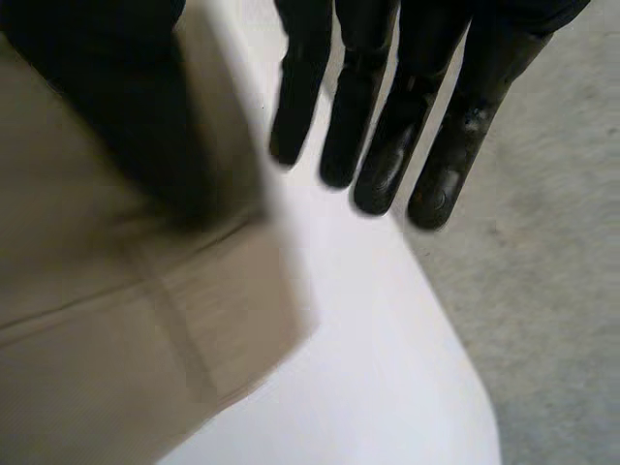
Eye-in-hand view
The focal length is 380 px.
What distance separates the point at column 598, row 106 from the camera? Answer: In camera coordinates, the point at column 598, row 106 has a depth of 0.419 metres.
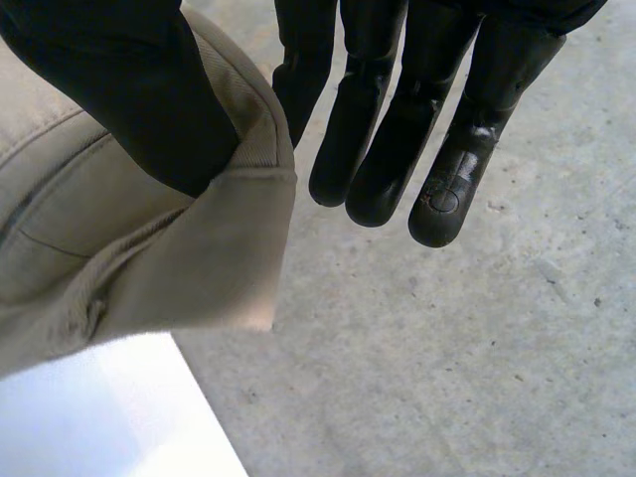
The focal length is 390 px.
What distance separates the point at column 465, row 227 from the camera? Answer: In camera coordinates, the point at column 465, row 227 has a depth of 0.600 metres.
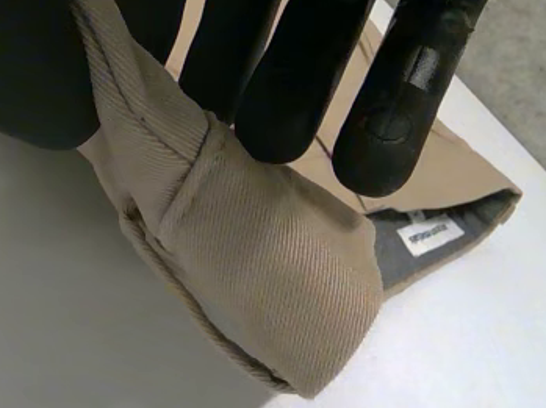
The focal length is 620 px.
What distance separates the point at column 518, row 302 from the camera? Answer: In camera coordinates, the point at column 518, row 302 has a depth of 0.414 metres.
